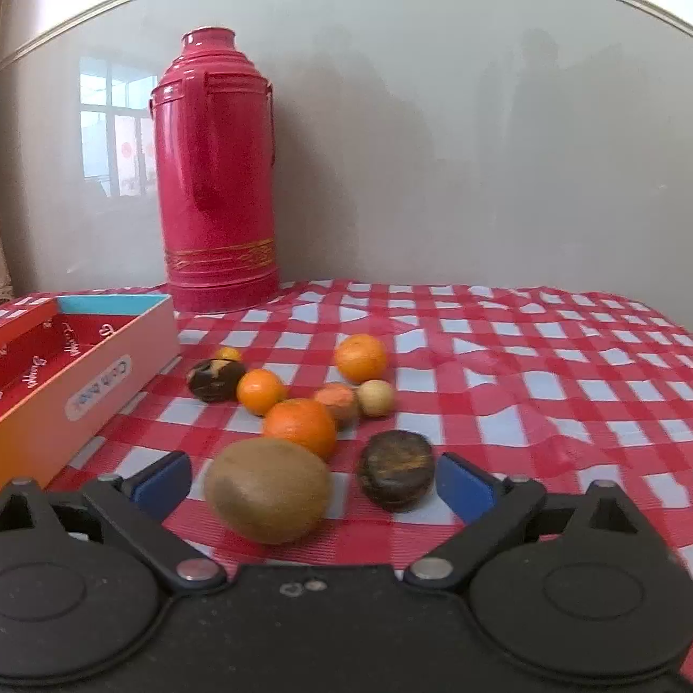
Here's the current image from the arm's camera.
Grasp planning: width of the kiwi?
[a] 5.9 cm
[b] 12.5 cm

[a] 5.9 cm

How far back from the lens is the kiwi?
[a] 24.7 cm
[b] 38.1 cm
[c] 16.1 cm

[c] 16.1 cm

